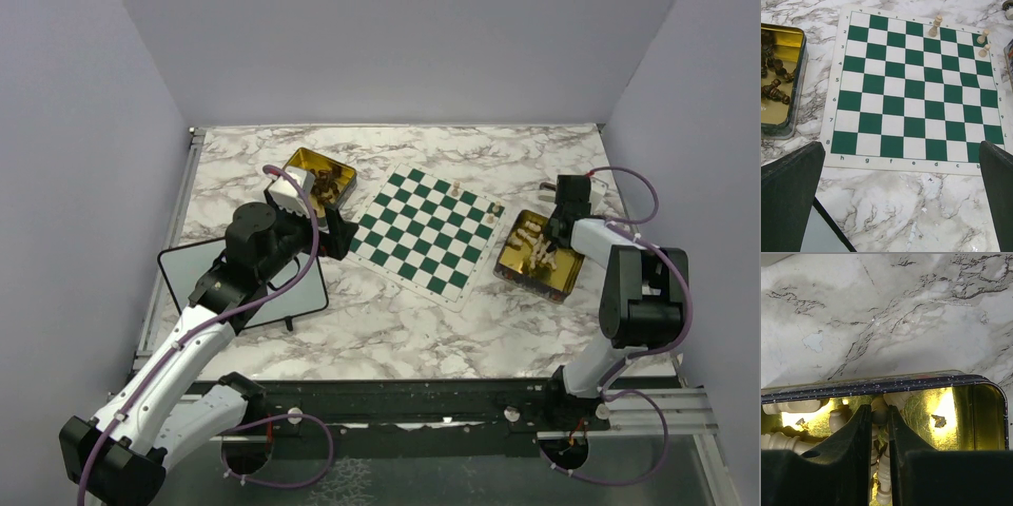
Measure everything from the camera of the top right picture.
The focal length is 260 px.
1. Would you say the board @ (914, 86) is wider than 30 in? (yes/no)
no
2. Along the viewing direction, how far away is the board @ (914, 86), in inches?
19 in
